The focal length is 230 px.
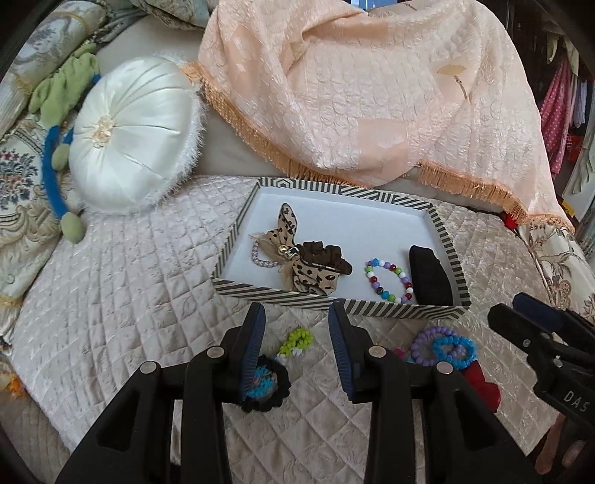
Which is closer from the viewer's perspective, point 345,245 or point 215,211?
point 345,245

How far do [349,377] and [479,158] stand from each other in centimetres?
53.4

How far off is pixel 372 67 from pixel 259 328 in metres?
0.505

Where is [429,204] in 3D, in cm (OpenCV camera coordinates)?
(24.7, -8.6, 37.4)

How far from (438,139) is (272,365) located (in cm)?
47.6

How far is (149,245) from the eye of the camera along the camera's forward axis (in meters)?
0.325

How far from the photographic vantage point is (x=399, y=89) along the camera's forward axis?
0.338m

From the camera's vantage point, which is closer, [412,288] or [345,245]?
[412,288]

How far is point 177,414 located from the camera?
0.165m

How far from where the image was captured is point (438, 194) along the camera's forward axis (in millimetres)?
450

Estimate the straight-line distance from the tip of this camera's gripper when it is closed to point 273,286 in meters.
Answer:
0.153

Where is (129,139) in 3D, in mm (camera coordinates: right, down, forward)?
(-314, -206, 303)

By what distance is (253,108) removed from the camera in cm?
38.9

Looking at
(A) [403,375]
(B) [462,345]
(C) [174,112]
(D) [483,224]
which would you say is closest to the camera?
(A) [403,375]

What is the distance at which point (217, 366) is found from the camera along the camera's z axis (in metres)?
0.069

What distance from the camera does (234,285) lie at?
0.802ft

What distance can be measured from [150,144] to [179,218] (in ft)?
0.502

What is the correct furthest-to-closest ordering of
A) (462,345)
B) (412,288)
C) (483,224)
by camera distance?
(483,224) > (412,288) > (462,345)

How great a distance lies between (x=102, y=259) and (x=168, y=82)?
35.0 centimetres

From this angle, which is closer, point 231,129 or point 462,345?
point 462,345

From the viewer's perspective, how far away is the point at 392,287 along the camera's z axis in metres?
0.286

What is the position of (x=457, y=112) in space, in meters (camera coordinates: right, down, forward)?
(0.325, -0.279, 0.316)

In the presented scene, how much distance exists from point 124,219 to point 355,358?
492mm

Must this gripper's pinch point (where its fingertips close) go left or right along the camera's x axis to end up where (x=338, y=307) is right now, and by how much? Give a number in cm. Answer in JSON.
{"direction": "right", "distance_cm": 2.1}

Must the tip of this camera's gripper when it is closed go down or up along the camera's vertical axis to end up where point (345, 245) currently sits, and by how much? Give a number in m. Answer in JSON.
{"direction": "up", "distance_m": 0.042}

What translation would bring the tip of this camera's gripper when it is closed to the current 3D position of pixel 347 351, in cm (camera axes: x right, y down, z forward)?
(1.9, 0.4, -5.0)

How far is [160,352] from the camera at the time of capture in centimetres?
20.9
